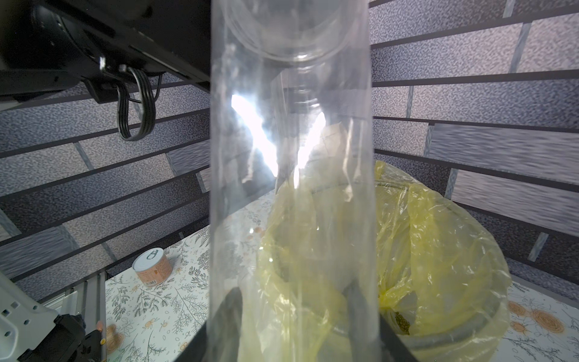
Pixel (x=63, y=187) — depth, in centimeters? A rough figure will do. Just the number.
52

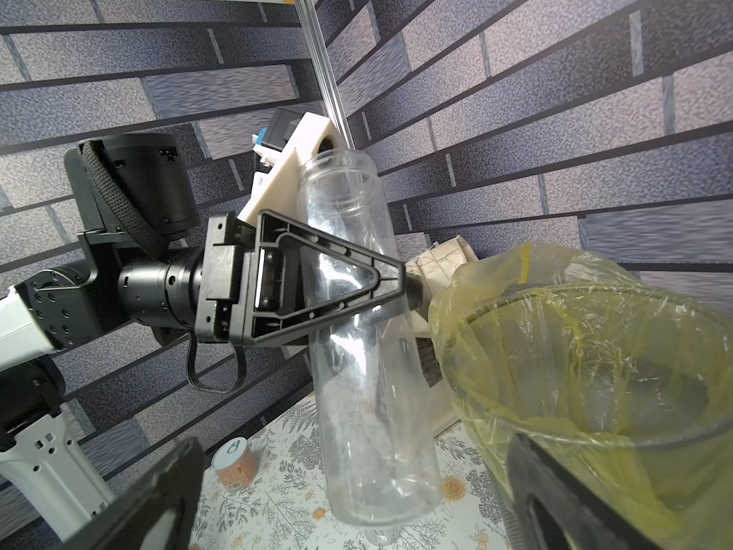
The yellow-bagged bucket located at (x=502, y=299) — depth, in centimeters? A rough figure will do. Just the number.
41

